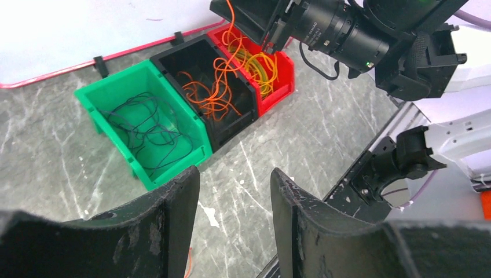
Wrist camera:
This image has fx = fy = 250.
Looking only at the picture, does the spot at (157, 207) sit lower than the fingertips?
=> Yes
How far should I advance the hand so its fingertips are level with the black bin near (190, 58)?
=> 32.5cm
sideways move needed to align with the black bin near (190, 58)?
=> Left 9.8cm
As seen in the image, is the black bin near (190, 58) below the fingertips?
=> No
